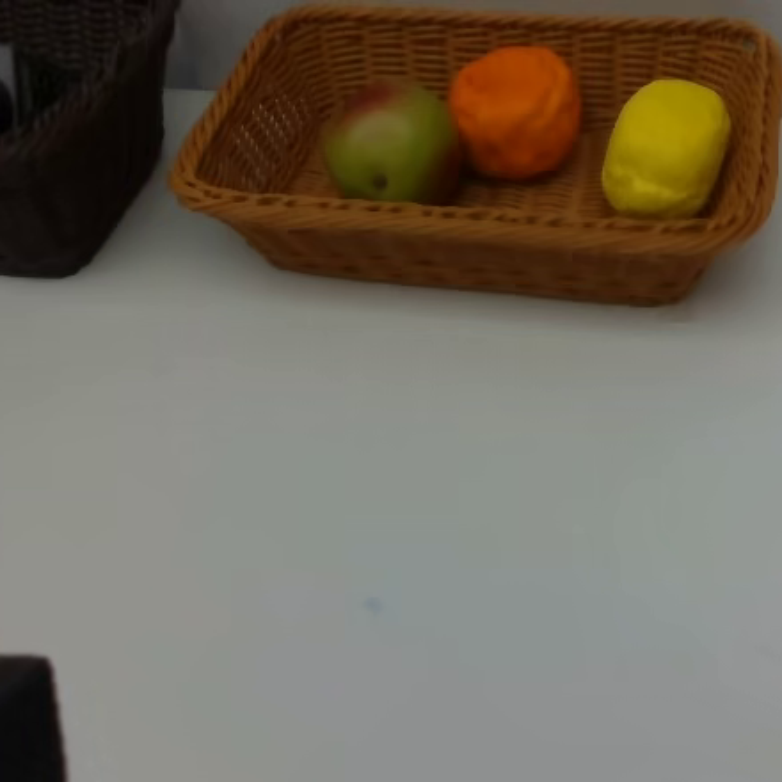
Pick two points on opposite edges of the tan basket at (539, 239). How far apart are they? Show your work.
Physical span ≈ 29.7 cm
Opposite edges: (185, 144), (776, 165)
Span in pixels = √((776 - 185)² + (165 - 144)²) = 591 px
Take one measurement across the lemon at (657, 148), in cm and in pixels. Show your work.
Physical span ≈ 5.6 cm
Opposite edges: (612, 133), (718, 168)
Span in pixels = √((718 - 612)² + (168 - 133)²) = 112 px
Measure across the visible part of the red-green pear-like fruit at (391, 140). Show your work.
Physical span ≈ 7.1 cm
Opposite edges: (324, 137), (459, 144)
Span in pixels = √((459 - 324)² + (144 - 137)²) = 135 px
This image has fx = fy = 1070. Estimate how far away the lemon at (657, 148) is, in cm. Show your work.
Distance from the camera = focal length · physical span / span in pixels = 1070 · 5.6 / 112 = 53.5 cm
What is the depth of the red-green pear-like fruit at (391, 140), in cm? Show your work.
Distance from the camera = focal length · physical span / span in pixels = 1070 · 7.1 / 135 = 56.3 cm
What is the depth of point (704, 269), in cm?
51.4
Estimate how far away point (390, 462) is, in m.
0.494
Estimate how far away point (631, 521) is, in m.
0.459
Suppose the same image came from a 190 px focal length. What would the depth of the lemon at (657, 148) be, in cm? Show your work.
Distance from the camera = focal length · physical span / span in pixels = 190 · 5.6 / 112 = 9.5 cm
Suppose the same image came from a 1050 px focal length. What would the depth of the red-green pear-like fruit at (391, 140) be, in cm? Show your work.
Distance from the camera = focal length · physical span / span in pixels = 1050 · 7.1 / 135 = 55.2 cm
